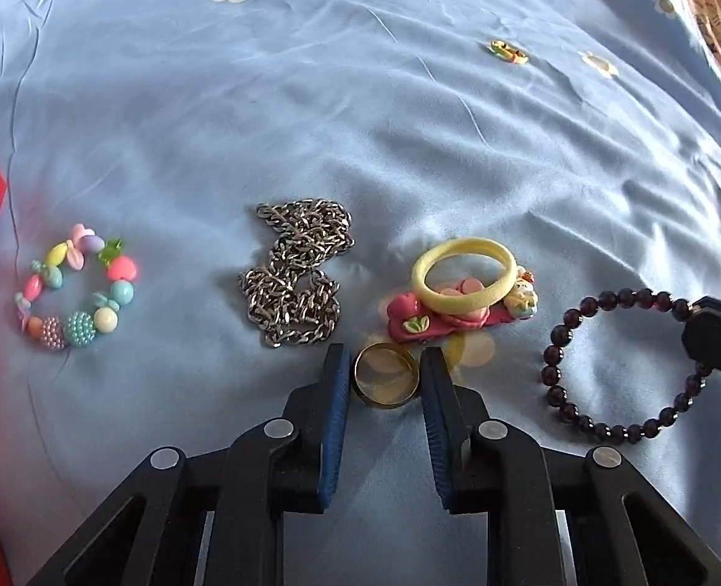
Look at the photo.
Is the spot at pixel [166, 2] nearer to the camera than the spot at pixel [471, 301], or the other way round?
spot at pixel [471, 301]

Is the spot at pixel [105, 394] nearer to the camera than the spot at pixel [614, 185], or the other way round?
spot at pixel [105, 394]

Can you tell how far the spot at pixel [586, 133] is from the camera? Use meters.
0.184

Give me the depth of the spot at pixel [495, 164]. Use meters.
0.166

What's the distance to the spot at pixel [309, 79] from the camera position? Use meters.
0.181

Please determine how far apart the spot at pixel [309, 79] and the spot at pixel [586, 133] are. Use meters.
0.165

